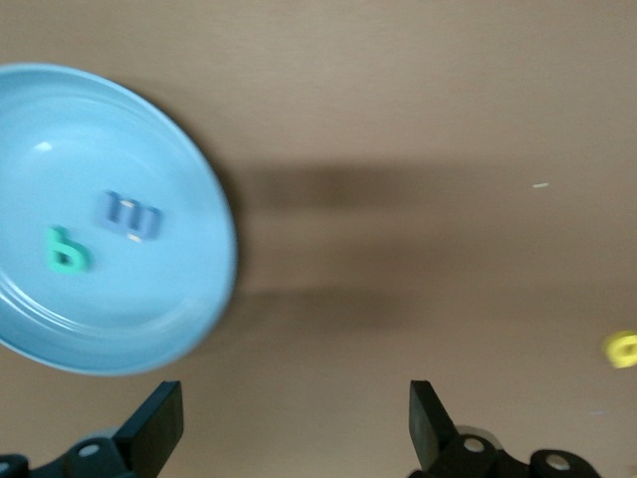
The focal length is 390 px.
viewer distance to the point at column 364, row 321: 11.1 in.
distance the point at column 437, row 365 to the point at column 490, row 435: 3.3 in.
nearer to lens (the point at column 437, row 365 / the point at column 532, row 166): The point at column 532, row 166.
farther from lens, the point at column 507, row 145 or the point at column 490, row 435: The point at column 490, row 435.
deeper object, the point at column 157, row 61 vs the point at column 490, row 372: The point at column 490, row 372.
